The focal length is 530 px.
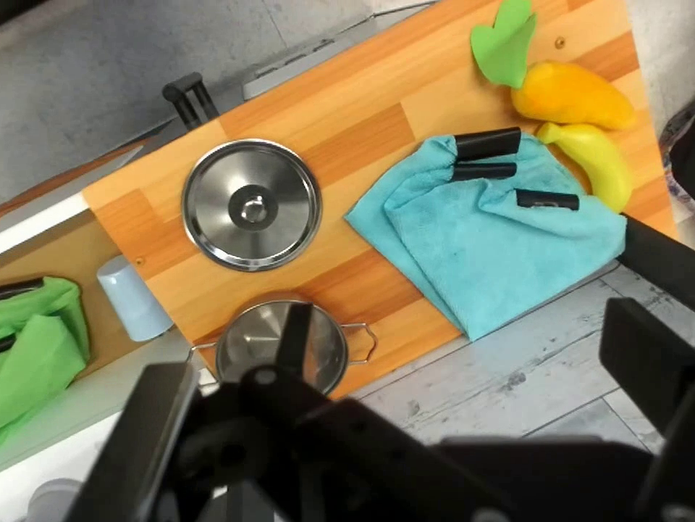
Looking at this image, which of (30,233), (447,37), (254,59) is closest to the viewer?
(447,37)

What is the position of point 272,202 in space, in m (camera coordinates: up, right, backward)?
(0.042, -0.054, -0.389)

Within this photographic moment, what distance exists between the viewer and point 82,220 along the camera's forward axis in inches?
18.49

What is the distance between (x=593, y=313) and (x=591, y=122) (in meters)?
0.136

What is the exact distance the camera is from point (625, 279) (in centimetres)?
39.1

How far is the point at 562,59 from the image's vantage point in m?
0.366

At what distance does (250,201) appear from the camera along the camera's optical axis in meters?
0.386

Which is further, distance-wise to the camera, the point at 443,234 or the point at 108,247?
the point at 108,247

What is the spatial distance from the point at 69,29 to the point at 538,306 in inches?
32.55

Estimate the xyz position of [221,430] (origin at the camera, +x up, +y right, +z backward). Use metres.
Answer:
(-0.035, -0.026, -0.111)

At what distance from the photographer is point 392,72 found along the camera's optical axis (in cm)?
36.5

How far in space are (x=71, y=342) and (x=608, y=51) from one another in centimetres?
51.1

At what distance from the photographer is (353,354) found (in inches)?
17.47

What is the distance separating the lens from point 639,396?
0.136 meters

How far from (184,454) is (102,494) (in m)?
0.015

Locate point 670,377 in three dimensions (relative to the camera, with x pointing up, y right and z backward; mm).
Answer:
(-28, 77, -124)

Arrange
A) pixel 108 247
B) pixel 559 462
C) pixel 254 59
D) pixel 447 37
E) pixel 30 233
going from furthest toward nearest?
pixel 254 59 → pixel 108 247 → pixel 30 233 → pixel 447 37 → pixel 559 462

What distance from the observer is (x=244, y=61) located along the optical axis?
0.894 metres

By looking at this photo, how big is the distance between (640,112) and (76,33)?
82.7 centimetres

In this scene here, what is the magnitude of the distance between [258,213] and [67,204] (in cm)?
13.4

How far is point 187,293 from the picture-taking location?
0.412 meters

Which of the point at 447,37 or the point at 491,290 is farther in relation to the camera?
the point at 491,290

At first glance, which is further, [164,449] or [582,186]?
[582,186]
